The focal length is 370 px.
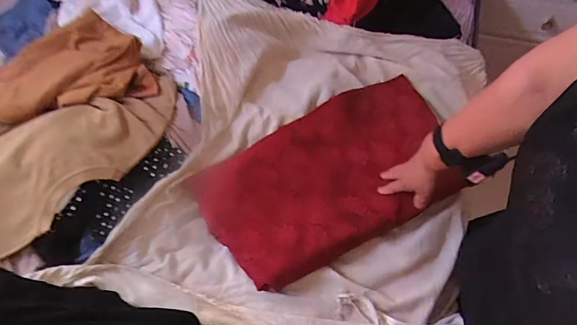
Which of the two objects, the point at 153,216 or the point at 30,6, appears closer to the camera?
the point at 153,216

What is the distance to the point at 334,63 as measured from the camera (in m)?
1.030

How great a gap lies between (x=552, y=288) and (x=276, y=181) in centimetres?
63.9

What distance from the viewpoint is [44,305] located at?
1.786ft

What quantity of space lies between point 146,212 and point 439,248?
1.976 feet

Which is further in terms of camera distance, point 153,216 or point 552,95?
point 153,216

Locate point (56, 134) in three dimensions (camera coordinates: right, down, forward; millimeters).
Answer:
(-495, -59, 794)

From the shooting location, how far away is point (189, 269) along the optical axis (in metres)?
0.741

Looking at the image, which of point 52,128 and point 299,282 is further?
point 52,128

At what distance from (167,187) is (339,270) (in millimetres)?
393

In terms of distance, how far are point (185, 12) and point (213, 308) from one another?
75.7 cm

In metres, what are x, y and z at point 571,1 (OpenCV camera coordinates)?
(0.993, -0.566, 1.307)

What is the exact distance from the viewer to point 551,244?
2.710ft

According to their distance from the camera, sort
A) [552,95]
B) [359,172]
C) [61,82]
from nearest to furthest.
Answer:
[552,95] → [359,172] → [61,82]

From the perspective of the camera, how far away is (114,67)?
89.8 cm

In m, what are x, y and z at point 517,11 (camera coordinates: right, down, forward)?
(0.845, -0.557, 1.374)

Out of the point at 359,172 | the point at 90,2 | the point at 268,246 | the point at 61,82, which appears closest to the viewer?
the point at 268,246

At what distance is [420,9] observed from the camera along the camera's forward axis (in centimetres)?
114.8

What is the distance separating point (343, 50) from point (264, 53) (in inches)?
8.61

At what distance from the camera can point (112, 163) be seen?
0.765m

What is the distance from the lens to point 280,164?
80.2cm

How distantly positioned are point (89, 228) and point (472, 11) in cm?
123.7

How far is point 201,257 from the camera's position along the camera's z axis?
762 millimetres
